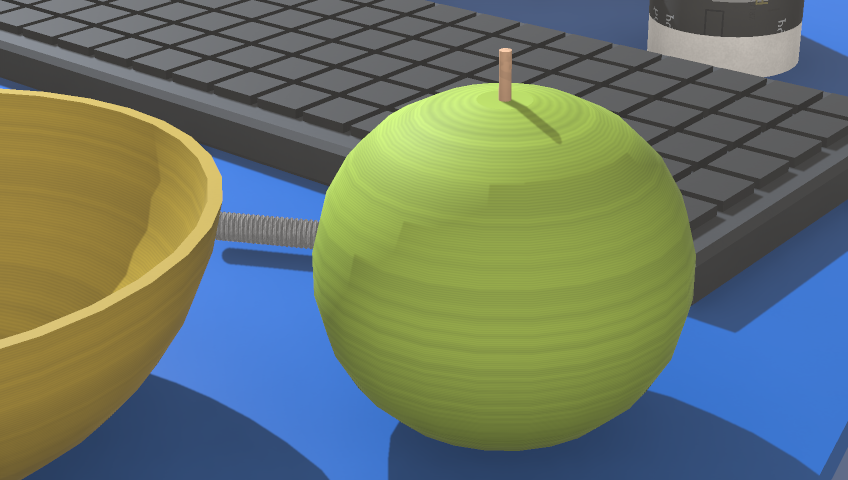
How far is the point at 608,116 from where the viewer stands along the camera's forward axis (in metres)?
0.317

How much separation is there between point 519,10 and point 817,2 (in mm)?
118

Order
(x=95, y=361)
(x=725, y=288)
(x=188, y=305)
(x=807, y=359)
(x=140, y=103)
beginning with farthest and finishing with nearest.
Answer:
(x=140, y=103), (x=725, y=288), (x=807, y=359), (x=188, y=305), (x=95, y=361)

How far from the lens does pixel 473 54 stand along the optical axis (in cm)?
51.8

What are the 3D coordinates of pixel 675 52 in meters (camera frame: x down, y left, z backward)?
(-0.064, -0.087, -0.546)

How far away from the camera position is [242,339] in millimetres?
376

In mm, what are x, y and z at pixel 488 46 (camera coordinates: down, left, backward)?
(-64, -21, -522)

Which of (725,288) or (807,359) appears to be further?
(725,288)

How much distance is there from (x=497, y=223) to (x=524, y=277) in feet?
0.036

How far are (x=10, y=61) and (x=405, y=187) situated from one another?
0.924 ft

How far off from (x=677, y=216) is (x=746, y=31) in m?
0.240

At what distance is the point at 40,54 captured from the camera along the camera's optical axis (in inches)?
20.85

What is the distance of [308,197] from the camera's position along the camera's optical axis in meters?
0.452

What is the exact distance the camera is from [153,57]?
20.25 inches

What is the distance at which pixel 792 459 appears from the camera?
0.326 metres

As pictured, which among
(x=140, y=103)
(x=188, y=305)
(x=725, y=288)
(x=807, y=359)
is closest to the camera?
(x=188, y=305)

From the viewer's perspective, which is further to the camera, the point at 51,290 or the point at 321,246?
the point at 51,290

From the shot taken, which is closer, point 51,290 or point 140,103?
point 51,290

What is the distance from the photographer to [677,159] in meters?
0.433

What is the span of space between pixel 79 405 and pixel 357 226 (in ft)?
0.202

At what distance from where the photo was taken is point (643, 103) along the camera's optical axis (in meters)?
0.474

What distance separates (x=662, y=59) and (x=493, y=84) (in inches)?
7.62

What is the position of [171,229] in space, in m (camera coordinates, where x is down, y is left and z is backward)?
(-0.002, 0.055, -0.348)
